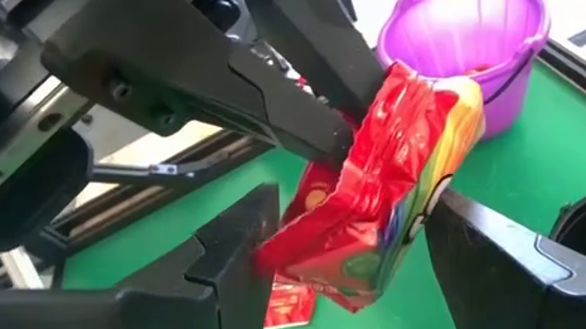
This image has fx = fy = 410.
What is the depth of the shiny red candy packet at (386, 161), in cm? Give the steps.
True size ≈ 5.0 cm
Endpoints: (310, 285), (434, 85)
Size in pixels = √((434 - 310)² + (285 - 85)²) = 235 px
Depth = focal length · true size / size in pixels = 410 · 5.0 / 235 = 8.7 cm
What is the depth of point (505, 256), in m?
0.069
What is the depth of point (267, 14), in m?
0.101
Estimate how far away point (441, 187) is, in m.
0.085
